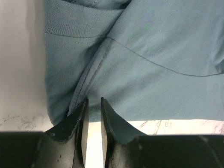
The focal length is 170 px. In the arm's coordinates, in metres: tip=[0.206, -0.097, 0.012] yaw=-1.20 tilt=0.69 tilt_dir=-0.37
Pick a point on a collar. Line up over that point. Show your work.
Collar: at (72, 21)
Spot straight below the gripper: (88, 98)
Error right in the image ≈ -0.015 m
Error up in the image ≈ 0.068 m
Image right, in the arm's axes = (cos(yaw), sin(yaw)) = (cos(-1.20), sin(-1.20)) = (0.362, -0.932)
Image up, in the arm's axes = (-sin(yaw), cos(yaw)) = (0.932, 0.362)
Move = error right × image right + error up × image up = -0.015 × (0.362, -0.932) + 0.068 × (0.932, 0.362) = (0.058, 0.039) m
Target = tip + move = (0.206, -0.097) + (0.058, 0.039) = (0.264, -0.058) m
Length of the move = √(0.058² + 0.039²) = 0.070 m
Lined up to begin with (within 0.02 m)? 0.070 ≥ 0.02, so no
